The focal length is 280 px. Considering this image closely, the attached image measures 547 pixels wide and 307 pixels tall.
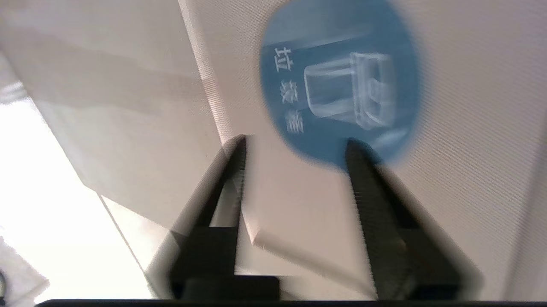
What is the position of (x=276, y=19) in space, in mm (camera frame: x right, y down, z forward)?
(1, -77, 154)

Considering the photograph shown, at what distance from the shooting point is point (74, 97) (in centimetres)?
38.3

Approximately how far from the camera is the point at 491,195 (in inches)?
4.85

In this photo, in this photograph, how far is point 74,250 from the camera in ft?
2.104

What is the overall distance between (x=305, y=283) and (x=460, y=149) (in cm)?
18.9

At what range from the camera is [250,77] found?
0.608 feet

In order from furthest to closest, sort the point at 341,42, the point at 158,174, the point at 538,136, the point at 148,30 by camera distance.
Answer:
the point at 158,174 → the point at 148,30 → the point at 341,42 → the point at 538,136

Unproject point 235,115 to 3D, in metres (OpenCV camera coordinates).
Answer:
(-0.029, -0.032, 0.210)

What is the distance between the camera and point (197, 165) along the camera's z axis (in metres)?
0.269

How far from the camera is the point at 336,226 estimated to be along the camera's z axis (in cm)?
20.3

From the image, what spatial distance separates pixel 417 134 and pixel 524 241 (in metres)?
0.066

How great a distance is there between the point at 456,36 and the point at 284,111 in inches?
3.94

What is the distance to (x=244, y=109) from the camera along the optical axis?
20.2cm

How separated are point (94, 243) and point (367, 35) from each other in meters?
0.781

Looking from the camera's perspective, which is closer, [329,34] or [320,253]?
[329,34]

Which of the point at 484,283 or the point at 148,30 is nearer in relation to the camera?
the point at 484,283

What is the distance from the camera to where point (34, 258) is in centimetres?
58.5

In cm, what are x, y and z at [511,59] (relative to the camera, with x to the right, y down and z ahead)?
(8.4, -3.5, 9.6)

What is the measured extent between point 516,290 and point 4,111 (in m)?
0.751

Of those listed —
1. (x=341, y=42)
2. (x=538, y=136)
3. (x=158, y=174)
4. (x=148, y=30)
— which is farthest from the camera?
(x=158, y=174)

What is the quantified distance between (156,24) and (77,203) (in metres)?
0.602

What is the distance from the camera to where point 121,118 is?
0.322 metres
